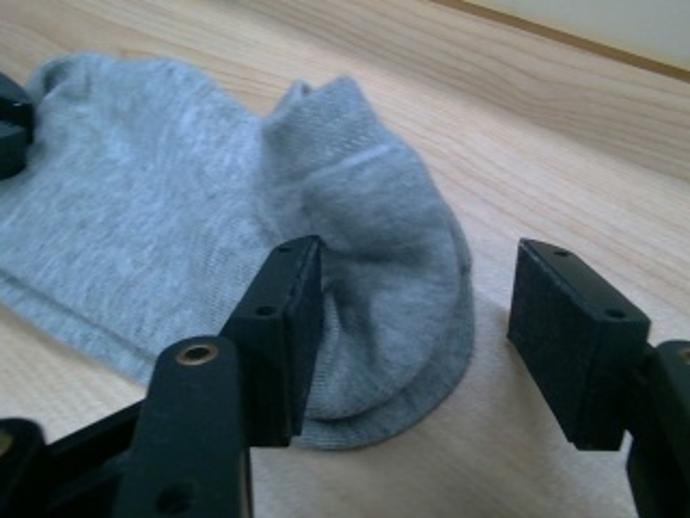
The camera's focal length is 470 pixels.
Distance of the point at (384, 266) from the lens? 92 mm.
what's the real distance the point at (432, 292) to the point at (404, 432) 32 mm.
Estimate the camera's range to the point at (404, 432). 98 mm.
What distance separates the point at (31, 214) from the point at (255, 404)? 107 mm.
